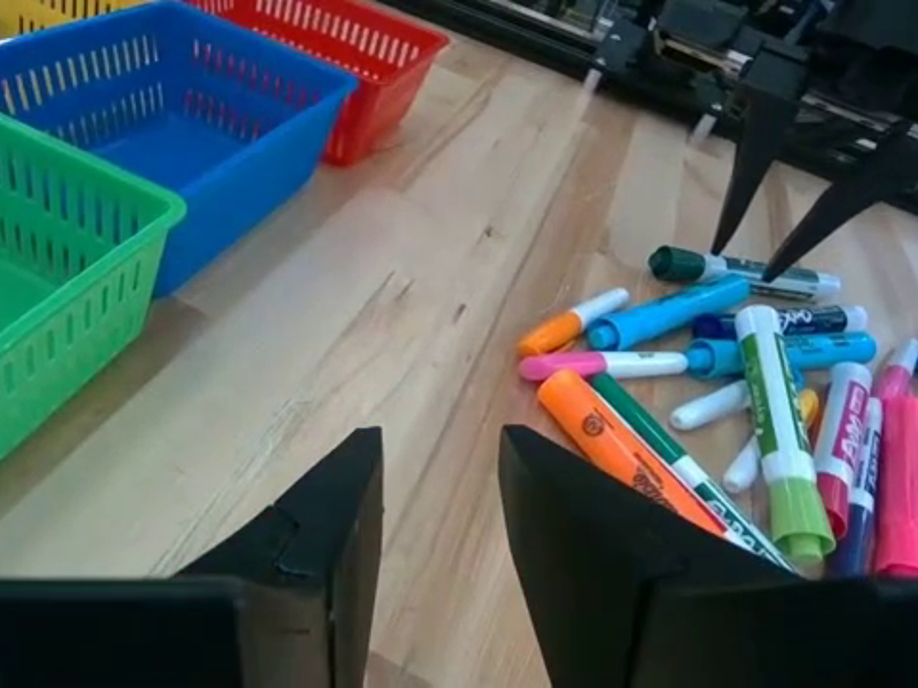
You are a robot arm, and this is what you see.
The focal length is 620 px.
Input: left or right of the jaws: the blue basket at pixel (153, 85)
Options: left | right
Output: left
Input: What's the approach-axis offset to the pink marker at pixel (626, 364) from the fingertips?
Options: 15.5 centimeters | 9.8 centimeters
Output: 15.5 centimeters
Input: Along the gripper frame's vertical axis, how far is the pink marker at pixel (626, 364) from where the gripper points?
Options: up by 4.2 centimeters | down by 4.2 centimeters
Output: down by 4.2 centimeters
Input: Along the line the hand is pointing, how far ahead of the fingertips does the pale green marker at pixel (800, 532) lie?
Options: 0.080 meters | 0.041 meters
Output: 0.080 meters
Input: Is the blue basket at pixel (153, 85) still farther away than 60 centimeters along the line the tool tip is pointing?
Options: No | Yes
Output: No
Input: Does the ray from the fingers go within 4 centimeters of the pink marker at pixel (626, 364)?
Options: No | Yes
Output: No
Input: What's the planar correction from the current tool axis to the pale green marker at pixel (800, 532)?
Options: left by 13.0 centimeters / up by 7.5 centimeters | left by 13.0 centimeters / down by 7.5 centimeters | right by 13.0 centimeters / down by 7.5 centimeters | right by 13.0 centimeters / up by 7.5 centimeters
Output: right by 13.0 centimeters / down by 7.5 centimeters
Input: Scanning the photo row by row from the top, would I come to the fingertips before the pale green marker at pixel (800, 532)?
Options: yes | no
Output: yes
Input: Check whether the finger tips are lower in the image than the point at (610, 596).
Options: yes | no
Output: no
